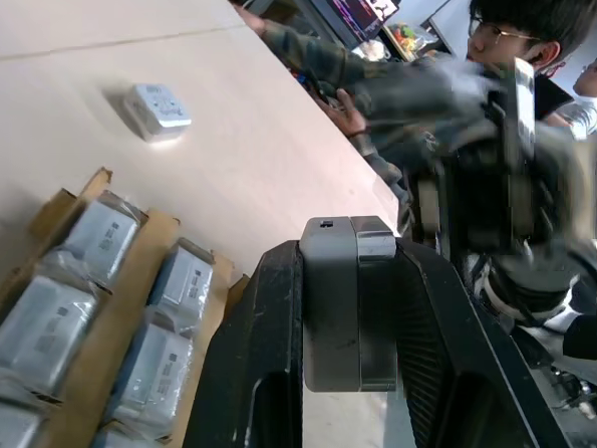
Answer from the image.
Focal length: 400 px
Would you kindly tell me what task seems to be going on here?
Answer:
Small devices seem to be getting moved between a cardboard box and the table with a gripper.
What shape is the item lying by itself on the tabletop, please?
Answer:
A small box with rounded corners
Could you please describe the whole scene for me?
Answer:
A black gripper holds a small silver-grey device above a pale tabletop, with a cardboard box of similar plastic-wrapped items at the lower left. Another small whitish item lies on the table by itself. On the right, a person with dark hair and glasses is sitting at the table near some blurred dark equipment, with a screen in the background.
depth of the person at (508, 41)
Report lengths in millimeters. Just the number.
Answer:
763
Roughly how far is the person at (508, 41) from point (535, 331) in the actual scene? Report lengths in millimeters. Just the number.
Answer:
686
Range to point (102, 75)? Report lengths in millimeters. Just the number.
Answer:
321
